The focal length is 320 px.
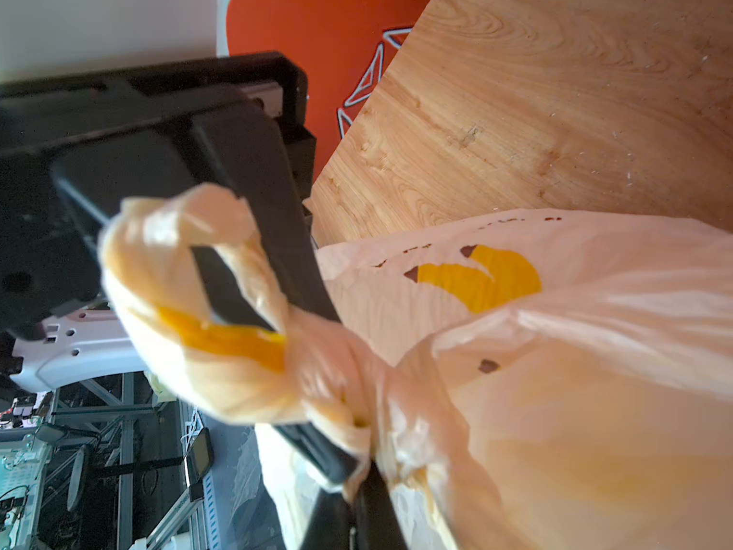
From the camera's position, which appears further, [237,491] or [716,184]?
[237,491]

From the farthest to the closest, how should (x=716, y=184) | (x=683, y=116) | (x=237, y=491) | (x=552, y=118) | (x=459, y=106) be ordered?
(x=237, y=491) → (x=459, y=106) → (x=552, y=118) → (x=683, y=116) → (x=716, y=184)

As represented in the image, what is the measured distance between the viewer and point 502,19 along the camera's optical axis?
39.9cm

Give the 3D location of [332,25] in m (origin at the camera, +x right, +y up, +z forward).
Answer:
(-0.055, 0.368, 0.507)

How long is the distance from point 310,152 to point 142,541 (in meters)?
1.029

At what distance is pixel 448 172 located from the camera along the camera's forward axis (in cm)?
40.6

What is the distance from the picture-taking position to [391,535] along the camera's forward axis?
6.2cm

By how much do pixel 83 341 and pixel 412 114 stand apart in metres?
0.457

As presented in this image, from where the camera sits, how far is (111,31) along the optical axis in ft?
0.224

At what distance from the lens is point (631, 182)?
0.281 meters

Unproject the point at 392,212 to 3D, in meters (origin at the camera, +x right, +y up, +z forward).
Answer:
(0.035, 0.082, 0.458)

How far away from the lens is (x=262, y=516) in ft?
1.671

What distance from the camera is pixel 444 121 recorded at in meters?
0.428

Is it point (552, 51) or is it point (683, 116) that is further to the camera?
point (552, 51)

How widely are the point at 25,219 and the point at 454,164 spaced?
0.400m

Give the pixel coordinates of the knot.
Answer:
(331, 382)

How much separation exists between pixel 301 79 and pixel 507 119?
0.339 meters

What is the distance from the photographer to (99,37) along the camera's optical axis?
0.068 metres
